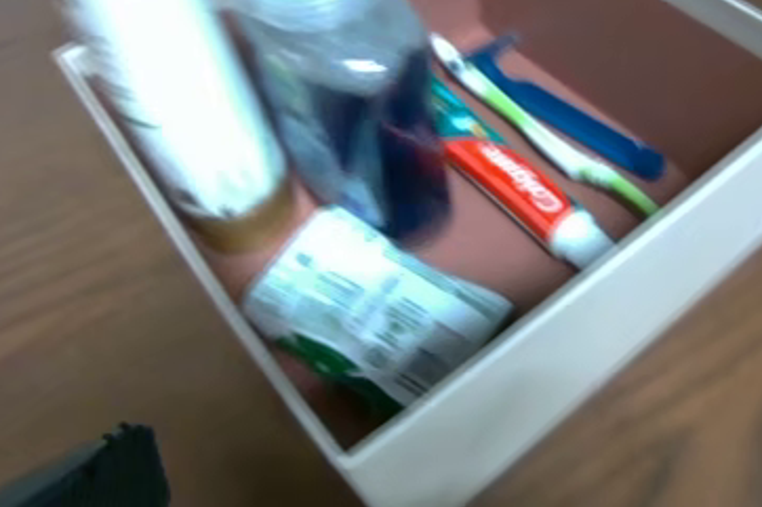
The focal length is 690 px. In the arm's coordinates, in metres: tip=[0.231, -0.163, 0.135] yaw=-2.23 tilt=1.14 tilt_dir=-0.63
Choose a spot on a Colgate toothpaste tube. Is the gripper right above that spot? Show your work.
Colgate toothpaste tube: at (529, 194)
Where the gripper would land: below the image
Offset right in the image ≈ 0.017 m
Offset up in the image ≈ 0.148 m
Image right, in the arm's axes = (cos(yaw), sin(yaw)) = (cos(-2.23), sin(-2.23)) = (-0.612, -0.790)
Image up, in the arm's axes = (-sin(yaw), cos(yaw)) = (0.790, -0.612)
Move = offset right × image right + offset up × image up = 0.017 × (-0.612, -0.790) + 0.148 × (0.790, -0.612) = (0.107, -0.104) m
New position = tip + move = (0.231, -0.163) + (0.107, -0.104) = (0.338, -0.267) m
Length of the move = √(0.107² + (-0.104)²) = 0.149 m
Lined up (within 0.02 m)? 0.149 ≥ 0.02, so no
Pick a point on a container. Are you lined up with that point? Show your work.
Container: at (655, 51)
Where the gripper would land: below the image
Offset right in the image ≈ 0.068 m
Offset up in the image ≈ 0.191 m
Image right, in the arm's axes = (cos(yaw), sin(yaw)) = (cos(-2.23), sin(-2.23)) = (-0.612, -0.790)
Image up, in the arm's axes = (-sin(yaw), cos(yaw)) = (0.790, -0.612)
Move = offset right × image right + offset up × image up = 0.068 × (-0.612, -0.790) + 0.191 × (0.790, -0.612) = (0.109, -0.171) m
New position = tip + move = (0.231, -0.163) + (0.109, -0.171) = (0.340, -0.334) m
Length of the move = √(0.109² + (-0.171)²) = 0.203 m
Lined up (within 0.02 m)? 0.203 ≥ 0.02, so no
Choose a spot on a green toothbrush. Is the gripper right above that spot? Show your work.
Green toothbrush: at (584, 169)
Where the gripper would land: below the image
Offset right in the image ≈ 0.041 m
Offset up in the image ≈ 0.169 m
Image right, in the arm's axes = (cos(yaw), sin(yaw)) = (cos(-2.23), sin(-2.23)) = (-0.612, -0.790)
Image up, in the arm's axes = (-sin(yaw), cos(yaw)) = (0.790, -0.612)
Move = offset right × image right + offset up × image up = 0.041 × (-0.612, -0.790) + 0.169 × (0.790, -0.612) = (0.108, -0.136) m
New position = tip + move = (0.231, -0.163) + (0.108, -0.136) = (0.339, -0.299) m
Length of the move = √(0.108² + (-0.136)²) = 0.174 m
Lined up (within 0.02 m)? 0.174 ≥ 0.02, so no
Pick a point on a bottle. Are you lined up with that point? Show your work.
Bottle: at (331, 26)
Where the gripper would land: below the image
Offset right in the image ≈ -0.046 m
Offset up in the image ≈ 0.146 m
Image right, in the arm's axes = (cos(yaw), sin(yaw)) = (cos(-2.23), sin(-2.23)) = (-0.612, -0.790)
Image up, in the arm's axes = (-sin(yaw), cos(yaw)) = (0.790, -0.612)
Move = offset right × image right + offset up × image up = -0.046 × (-0.612, -0.790) + 0.146 × (0.790, -0.612) = (0.143, -0.053) m
New position = tip + move = (0.231, -0.163) + (0.143, -0.053) = (0.374, -0.216) m
Length of the move = √(0.143² + (-0.053)²) = 0.153 m
Lined up (within 0.02 m)? 0.153 ≥ 0.02, so no
